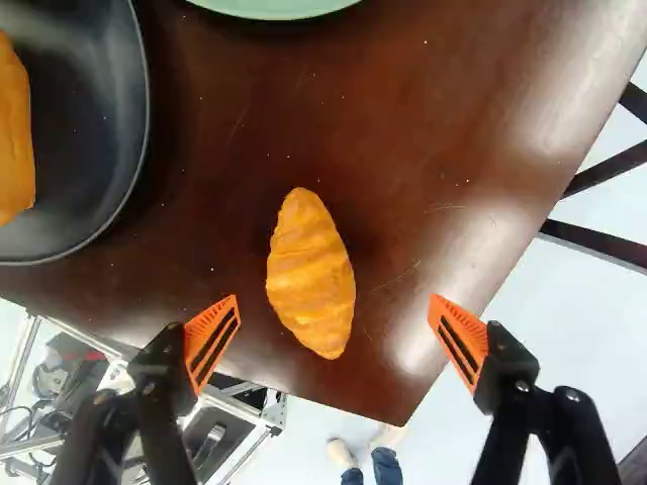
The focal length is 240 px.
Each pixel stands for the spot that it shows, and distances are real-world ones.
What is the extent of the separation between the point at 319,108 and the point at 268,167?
57mm

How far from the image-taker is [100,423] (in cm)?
9.0

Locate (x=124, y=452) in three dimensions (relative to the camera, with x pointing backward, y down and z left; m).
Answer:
(-0.100, 0.087, 0.090)

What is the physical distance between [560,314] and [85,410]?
1505 millimetres

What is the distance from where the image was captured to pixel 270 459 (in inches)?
52.74

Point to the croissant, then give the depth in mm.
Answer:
(310, 274), 163 mm

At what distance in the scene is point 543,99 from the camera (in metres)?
0.173

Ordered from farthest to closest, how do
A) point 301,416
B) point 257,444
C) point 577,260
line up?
1. point 301,416
2. point 577,260
3. point 257,444

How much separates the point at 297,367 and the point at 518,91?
0.291 m

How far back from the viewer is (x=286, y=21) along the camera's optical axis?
0.524 feet

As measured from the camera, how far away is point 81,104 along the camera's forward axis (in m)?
0.165

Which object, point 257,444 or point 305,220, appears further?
point 257,444

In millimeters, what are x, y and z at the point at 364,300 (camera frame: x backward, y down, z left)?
(-215, 43, -28)

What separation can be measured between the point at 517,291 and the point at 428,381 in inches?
41.19

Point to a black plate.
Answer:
[94, 132]

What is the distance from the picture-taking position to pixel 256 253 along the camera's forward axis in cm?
20.1

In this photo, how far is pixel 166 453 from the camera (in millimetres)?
81

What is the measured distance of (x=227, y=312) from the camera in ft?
0.539
